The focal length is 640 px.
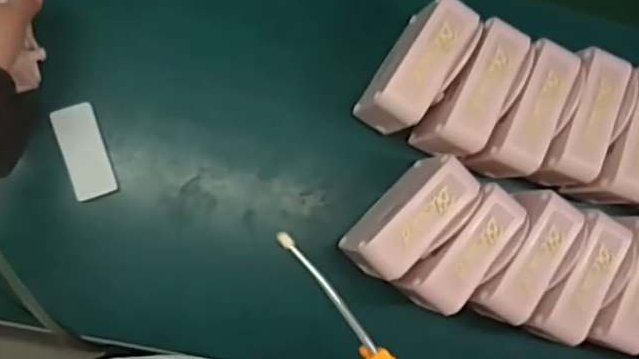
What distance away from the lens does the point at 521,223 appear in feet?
1.991

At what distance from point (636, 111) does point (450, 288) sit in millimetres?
248

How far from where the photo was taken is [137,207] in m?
0.641

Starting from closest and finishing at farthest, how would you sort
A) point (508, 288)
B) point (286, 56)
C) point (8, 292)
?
point (8, 292)
point (508, 288)
point (286, 56)

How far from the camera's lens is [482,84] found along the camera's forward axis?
0.606 m

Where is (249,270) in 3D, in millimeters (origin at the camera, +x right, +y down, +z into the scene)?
(-73, 95, 666)

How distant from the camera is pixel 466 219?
0.597 m

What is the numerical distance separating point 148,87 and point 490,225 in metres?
0.381

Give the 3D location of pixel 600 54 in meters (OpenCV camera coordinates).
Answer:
(0.267, -0.119, 0.639)

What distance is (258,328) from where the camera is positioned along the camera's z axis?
0.681 metres

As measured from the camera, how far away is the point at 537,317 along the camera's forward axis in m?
0.611

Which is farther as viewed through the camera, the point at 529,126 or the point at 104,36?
the point at 104,36

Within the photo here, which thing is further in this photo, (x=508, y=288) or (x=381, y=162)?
(x=381, y=162)

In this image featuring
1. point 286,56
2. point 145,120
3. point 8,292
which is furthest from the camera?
point 286,56

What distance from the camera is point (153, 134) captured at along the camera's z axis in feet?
2.172

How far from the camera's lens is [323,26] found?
0.751 m

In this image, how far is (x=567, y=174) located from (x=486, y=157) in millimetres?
80

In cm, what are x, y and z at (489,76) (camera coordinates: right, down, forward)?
(15.5, -9.4, 60.8)

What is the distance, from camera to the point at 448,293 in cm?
58.7

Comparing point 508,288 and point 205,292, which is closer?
point 508,288

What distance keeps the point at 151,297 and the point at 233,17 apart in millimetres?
326

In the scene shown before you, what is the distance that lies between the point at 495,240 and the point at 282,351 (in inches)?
9.86

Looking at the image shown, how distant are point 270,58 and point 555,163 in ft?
1.068
